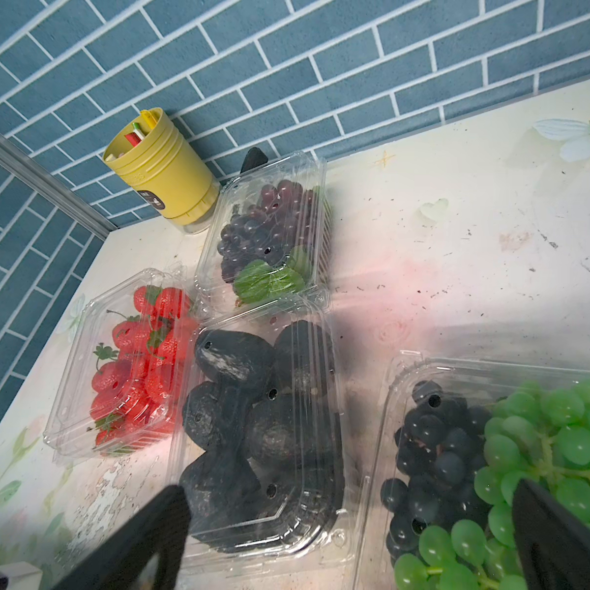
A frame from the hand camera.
<question>Gripper needs to go left or right to reach the strawberry box at pixel (114,412)?
[A] left
[B] right</question>
<answer>A</answer>
<question>Would lining up on the mixed grape box at pixel (485,425) mean heading right?
[A] Yes
[B] No</question>
<answer>A</answer>
<question>how much further forward from the fingertips to the strawberry box at pixel (114,412)
[A] 21 centimetres
[B] 12 centimetres</question>
<answer>A</answer>
